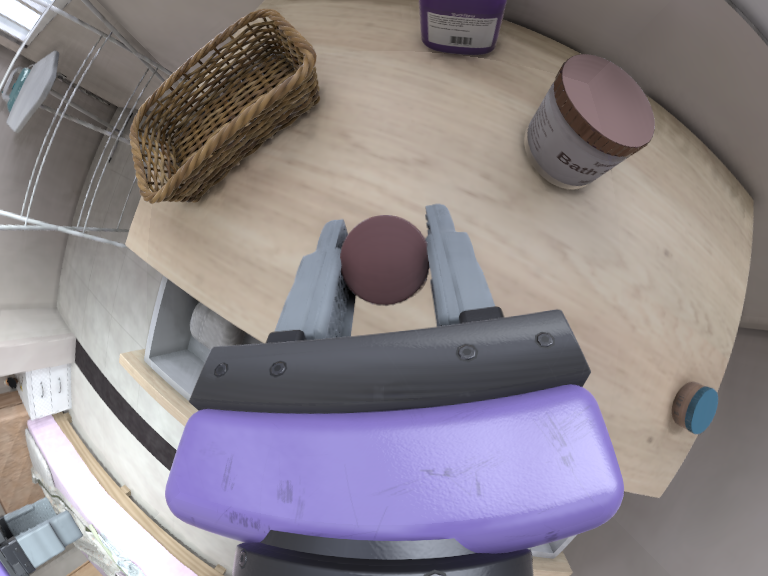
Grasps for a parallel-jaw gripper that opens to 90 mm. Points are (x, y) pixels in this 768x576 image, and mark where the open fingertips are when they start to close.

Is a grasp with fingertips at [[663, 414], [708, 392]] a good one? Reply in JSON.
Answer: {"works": true}

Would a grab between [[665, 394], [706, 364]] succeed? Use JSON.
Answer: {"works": false, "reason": "slips"}

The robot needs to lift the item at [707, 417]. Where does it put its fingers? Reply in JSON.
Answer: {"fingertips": [[674, 433], [699, 373]]}

